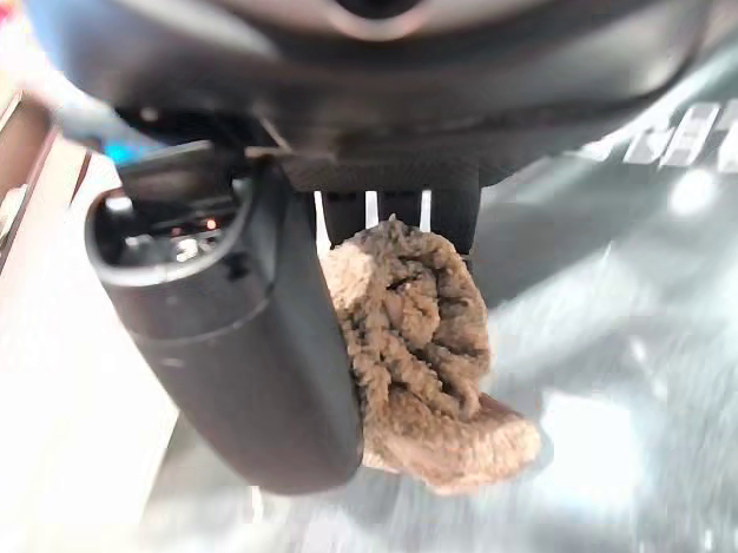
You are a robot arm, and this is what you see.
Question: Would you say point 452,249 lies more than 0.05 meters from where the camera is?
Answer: yes

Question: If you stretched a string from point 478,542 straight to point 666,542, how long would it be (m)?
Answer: Roughly 0.056 meters in a straight line.

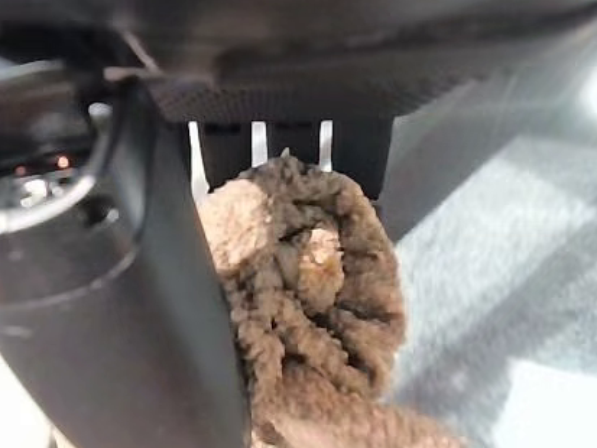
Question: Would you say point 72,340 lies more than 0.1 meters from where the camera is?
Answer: no

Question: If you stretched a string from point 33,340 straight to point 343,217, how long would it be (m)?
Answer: Roughly 0.064 meters in a straight line.

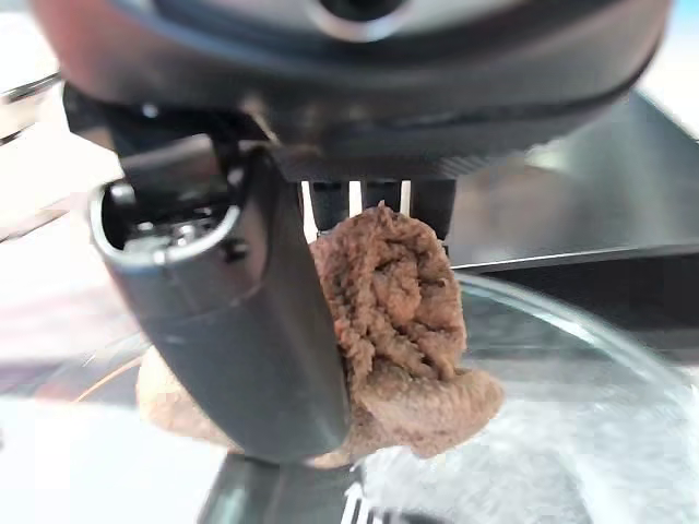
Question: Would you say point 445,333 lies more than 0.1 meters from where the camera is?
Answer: no

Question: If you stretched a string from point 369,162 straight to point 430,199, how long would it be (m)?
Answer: Roughly 0.053 meters in a straight line.

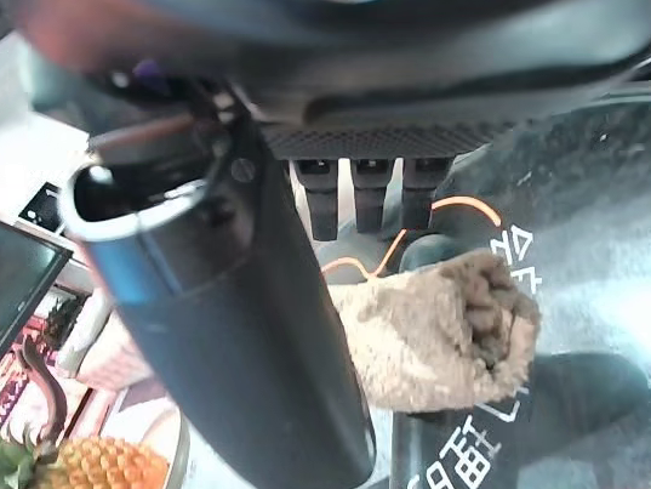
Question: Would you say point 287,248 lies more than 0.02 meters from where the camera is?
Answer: yes

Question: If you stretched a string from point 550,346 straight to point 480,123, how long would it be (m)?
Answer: Roughly 0.130 meters in a straight line.

